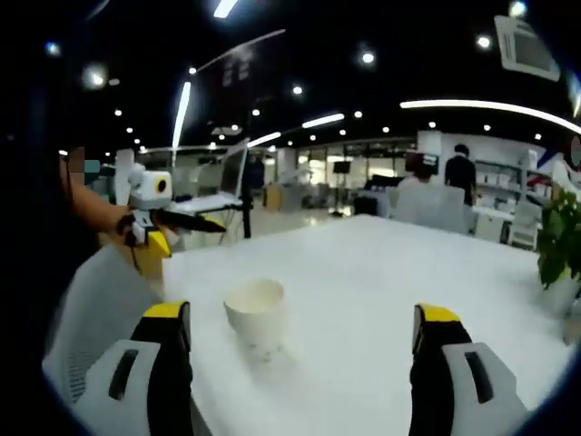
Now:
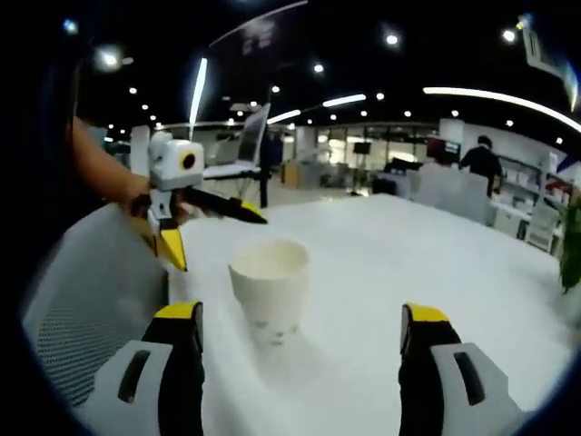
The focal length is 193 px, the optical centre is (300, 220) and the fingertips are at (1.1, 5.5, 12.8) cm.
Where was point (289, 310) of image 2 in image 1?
[273, 334]
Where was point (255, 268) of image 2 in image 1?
[244, 303]
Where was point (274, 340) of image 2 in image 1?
[262, 357]
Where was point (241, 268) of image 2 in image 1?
[233, 304]
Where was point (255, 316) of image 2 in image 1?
[245, 339]
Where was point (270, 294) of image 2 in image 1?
[256, 323]
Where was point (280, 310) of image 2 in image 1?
[266, 335]
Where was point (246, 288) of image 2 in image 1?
[237, 319]
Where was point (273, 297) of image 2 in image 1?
[259, 326]
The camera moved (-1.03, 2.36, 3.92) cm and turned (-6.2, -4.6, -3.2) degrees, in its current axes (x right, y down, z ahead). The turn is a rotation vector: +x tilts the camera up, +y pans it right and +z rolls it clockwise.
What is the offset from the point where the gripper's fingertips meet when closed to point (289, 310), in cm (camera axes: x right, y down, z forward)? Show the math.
Same point in image 1: (273, 334)
Lens distortion: too large to triangulate
Estimated depth ≈ 15.5 cm
Right of the camera ≈ -0.9 cm
Down from the camera ≈ 7.9 cm
Offset = (right, down, depth) - fingertips = (-0.9, 7.9, 15.5) - (1.1, 5.5, 12.8) = (-2.0, 2.4, 2.7) cm
Between the fingers? no
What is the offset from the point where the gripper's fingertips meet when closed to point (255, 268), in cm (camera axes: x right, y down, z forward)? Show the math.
Same point in image 1: (244, 303)
Lens distortion: small
With the camera's turn undone = (244, 303) rotated by (6.2, 4.6, 3.2) degrees = (259, 275)
Shift in y = 275 - 268 = 7 px, too small to triangulate
Estimated depth ≈ 16.5 cm
Right of the camera ≈ -4.0 cm
Down from the camera ≈ 4.3 cm
Offset = (right, down, depth) - fingertips = (-4.0, 4.3, 16.5) - (1.1, 5.5, 12.8) = (-5.1, -1.2, 3.7) cm
Between the fingers? no
